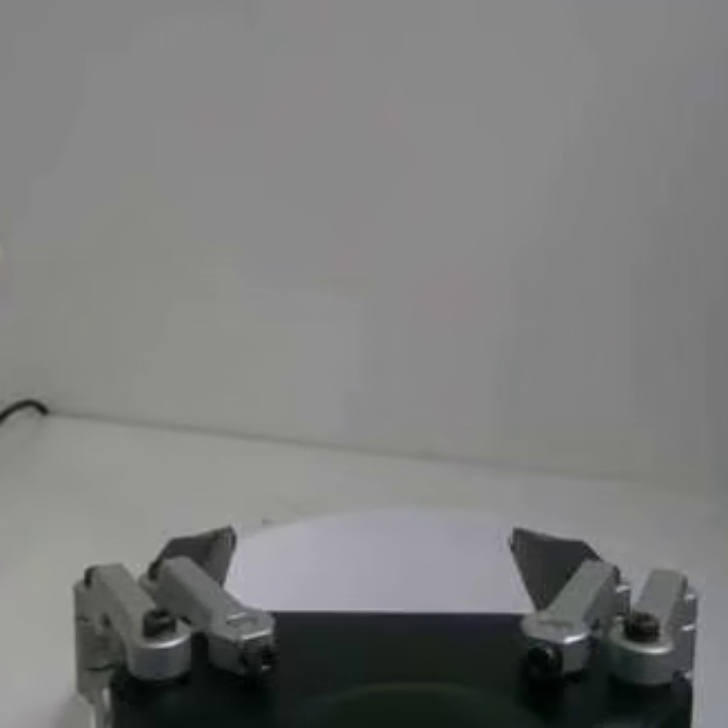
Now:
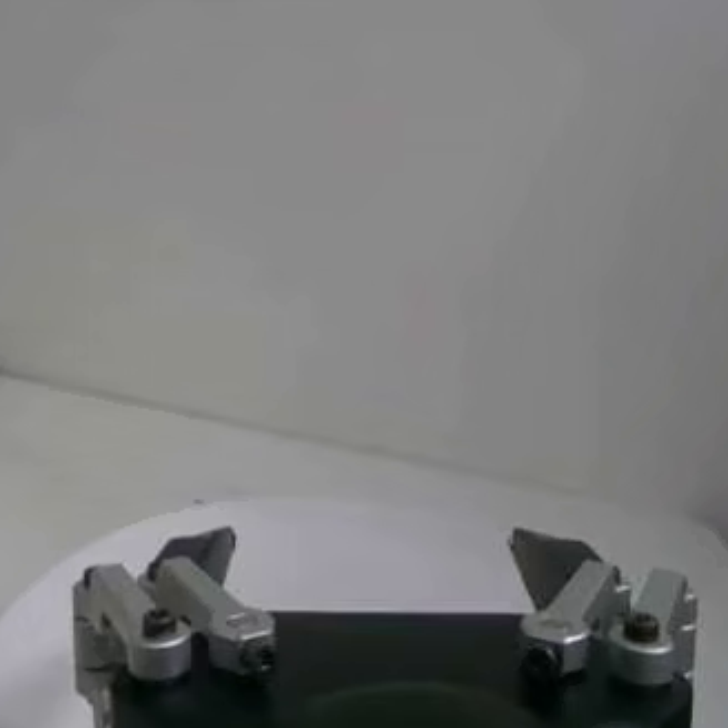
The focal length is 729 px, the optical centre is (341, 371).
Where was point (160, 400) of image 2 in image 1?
[211, 426]
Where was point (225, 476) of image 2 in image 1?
[285, 495]
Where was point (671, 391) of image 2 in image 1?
[709, 373]
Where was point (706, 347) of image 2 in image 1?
out of view
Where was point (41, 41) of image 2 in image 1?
[67, 93]
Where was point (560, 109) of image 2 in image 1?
[576, 110]
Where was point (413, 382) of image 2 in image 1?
[456, 387]
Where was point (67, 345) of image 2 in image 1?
[117, 381]
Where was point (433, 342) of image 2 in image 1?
[472, 347]
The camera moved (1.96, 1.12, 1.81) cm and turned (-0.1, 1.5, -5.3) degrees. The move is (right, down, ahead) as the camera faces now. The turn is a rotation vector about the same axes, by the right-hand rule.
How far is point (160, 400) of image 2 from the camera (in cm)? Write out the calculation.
Same point in image 1: (211, 426)
Lens distortion: small
Without the rotation = (211, 426) rotated by (0.1, -1.5, 5.3) degrees = (187, 412)
Disparity in x = 187 - 160 = 27 px
Pixels from centre = 187 - 341 = -154 px
Depth = (focal length * move right - pixels from centre * move ahead) / disparity = (729 * 1.96 - (-154) * 1.81) / 27 = (1428.84 - (-278.74)) / 27 = 1707.58 / 27 = 63.2 cm
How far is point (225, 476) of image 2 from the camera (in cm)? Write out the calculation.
Same point in image 1: (285, 495)
Lens distortion: small
Without the rotation = (285, 495) rotated by (0.1, -1.5, 5.3) degrees = (255, 487)
Disparity in x = 255 - 225 = 30 px
Pixels from centre = 255 - 341 = -86 px
Depth = (focal length * move right - pixels from centre * move ahead) / disparity = (729 * 1.96 - (-86) * 1.81) / 30 = (1428.84 - (-155.66)) / 30 = 1584.5 / 30 = 52.8 cm
